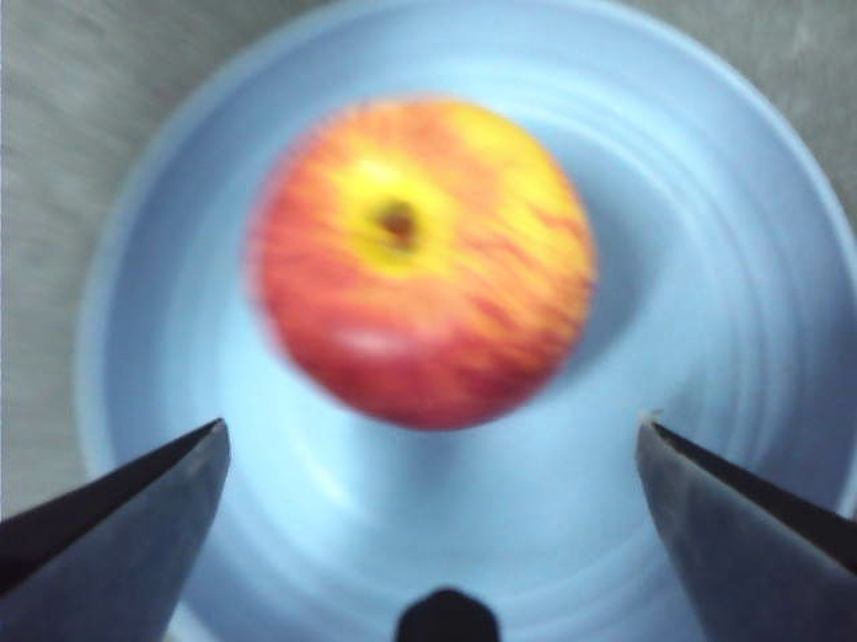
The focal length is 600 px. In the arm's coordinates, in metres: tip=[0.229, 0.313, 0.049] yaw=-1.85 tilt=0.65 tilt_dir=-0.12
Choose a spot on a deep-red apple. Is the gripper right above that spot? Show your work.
Deep-red apple: at (422, 261)
Going straight down, the gripper lands at: (438, 435)
Error right in the picture ≈ 0.001 m
Error up in the picture ≈ 0.027 m
Picture right, in the arm's axes = (cos(yaw), sin(yaw)) = (cos(-1.85), sin(-1.85)) = (-0.276, -0.961)
Picture up, in the arm's axes = (-sin(yaw), cos(yaw)) = (0.961, -0.276)
Move = error right · picture right + error up · picture up = 0.001 · (-0.276, -0.961) + 0.027 · (0.961, -0.276) = (0.026, -0.008) m
Goal = tip + move = (0.229, 0.313) + (0.026, -0.008) = (0.255, 0.305) m
Length of the move = √(0.026² + (-0.008)²) = 0.027 m
Lined up (within 0.02 m)? 0.027 ≥ 0.02, so no
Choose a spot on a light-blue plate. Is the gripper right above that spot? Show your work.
Light-blue plate: at (710, 201)
Going straight down, the gripper lands at: (438, 435)
Error right in the picture ≈ 0.072 m
Error up in the picture ≈ 0.068 m
Picture right, in the arm's axes = (cos(yaw), sin(yaw)) = (cos(-1.85), sin(-1.85)) = (-0.276, -0.961)
Picture up, in the arm's axes = (-sin(yaw), cos(yaw)) = (0.961, -0.276)
Move = error right · picture right + error up · picture up = 0.072 · (-0.276, -0.961) + 0.068 · (0.961, -0.276) = (0.045, -0.088) m
Goal = tip + move = (0.229, 0.313) + (0.045, -0.088) = (0.274, 0.225) m
Length of the move = √(0.045² + (-0.088)²) = 0.099 m
Lined up (within 0.02 m)? 0.099 ≥ 0.02, so no
